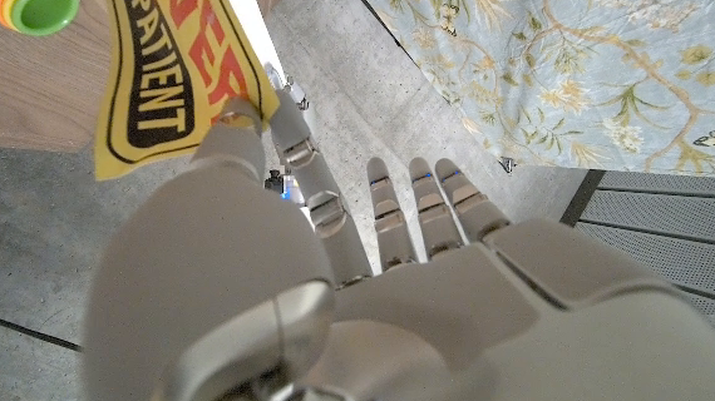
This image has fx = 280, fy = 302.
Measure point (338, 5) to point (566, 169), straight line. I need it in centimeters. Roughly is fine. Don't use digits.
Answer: one hundred thirty-five centimetres
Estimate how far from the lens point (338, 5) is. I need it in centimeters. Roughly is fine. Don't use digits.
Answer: ninety-two centimetres
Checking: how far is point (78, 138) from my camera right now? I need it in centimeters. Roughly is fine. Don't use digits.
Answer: fifty-two centimetres
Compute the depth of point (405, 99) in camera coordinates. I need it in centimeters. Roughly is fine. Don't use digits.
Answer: one hundred five centimetres
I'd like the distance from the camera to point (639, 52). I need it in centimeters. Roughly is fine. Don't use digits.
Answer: forty-five centimetres
